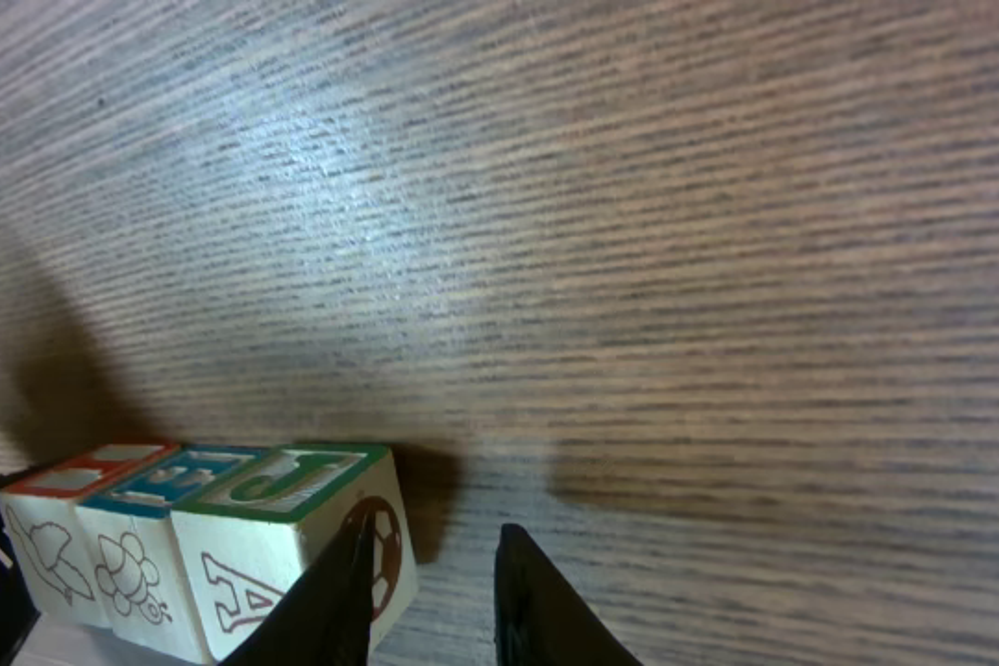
<question>Alignment to the bird-picture cube at (259, 520), two components please: lateral and vertical.
A) left by 0.028m and up by 0.003m
B) right by 0.028m and up by 0.003m</question>
<answer>A</answer>
